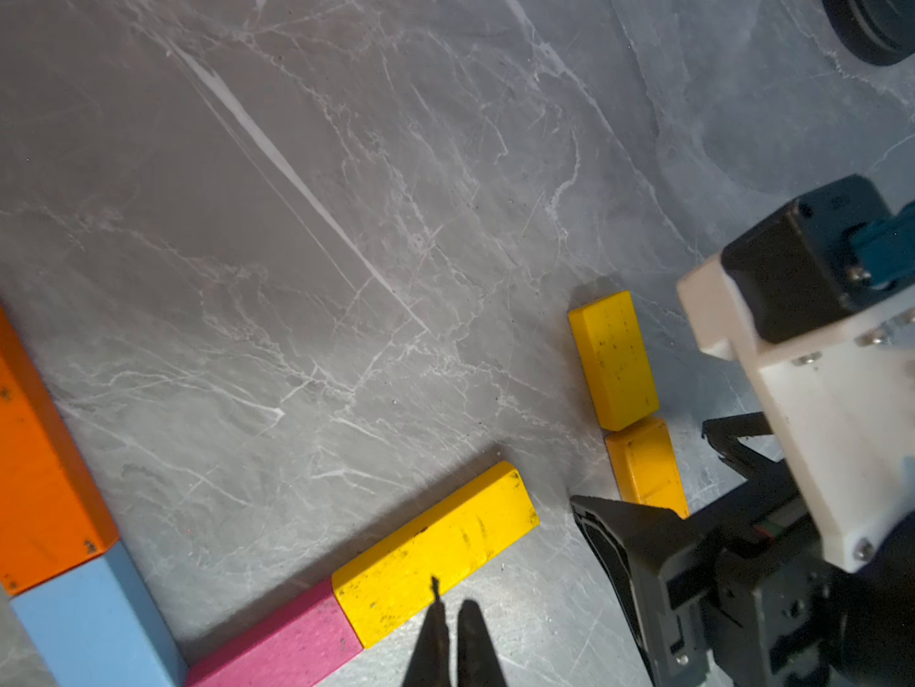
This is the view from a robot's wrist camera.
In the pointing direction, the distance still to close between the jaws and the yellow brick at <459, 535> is 8 cm.
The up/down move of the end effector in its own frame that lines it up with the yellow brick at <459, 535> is 6 cm down.
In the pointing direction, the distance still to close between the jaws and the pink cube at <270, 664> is 4 cm.
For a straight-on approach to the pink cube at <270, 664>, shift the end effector 7 cm to the left and 8 cm down.
